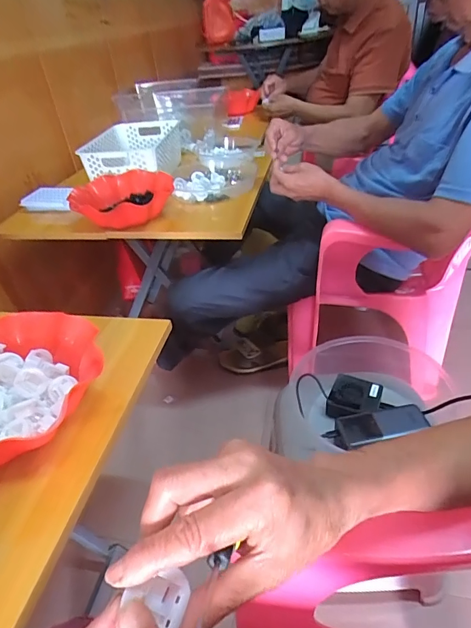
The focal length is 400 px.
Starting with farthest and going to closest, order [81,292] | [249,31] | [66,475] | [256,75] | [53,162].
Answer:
[256,75] > [249,31] > [81,292] > [53,162] > [66,475]

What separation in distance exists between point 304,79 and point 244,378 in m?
1.398

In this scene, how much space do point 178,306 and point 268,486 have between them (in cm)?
67.0

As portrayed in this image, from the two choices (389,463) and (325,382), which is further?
(325,382)

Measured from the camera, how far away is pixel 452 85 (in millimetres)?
744

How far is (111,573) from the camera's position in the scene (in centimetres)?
18.5

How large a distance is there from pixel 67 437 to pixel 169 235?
1.619 ft

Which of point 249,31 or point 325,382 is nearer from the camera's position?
point 325,382

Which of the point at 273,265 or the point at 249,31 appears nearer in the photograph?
the point at 273,265

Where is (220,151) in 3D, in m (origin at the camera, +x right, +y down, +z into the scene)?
(-0.046, -0.513, 1.266)

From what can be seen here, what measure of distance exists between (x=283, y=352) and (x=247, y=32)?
161.8 centimetres

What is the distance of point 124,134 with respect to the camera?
123.4cm

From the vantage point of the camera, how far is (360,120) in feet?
3.380

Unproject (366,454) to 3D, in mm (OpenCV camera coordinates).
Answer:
(94, 101, 287)

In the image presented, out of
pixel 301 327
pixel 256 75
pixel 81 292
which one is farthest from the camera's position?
pixel 256 75

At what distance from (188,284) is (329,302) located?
1.107 ft

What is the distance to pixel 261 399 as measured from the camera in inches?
42.67

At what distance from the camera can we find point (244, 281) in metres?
0.862

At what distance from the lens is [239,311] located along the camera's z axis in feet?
2.907

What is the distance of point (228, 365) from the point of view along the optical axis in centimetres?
119.4

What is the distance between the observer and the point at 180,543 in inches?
7.15

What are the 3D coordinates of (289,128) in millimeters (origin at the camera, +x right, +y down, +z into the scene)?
(123, -420, 909)
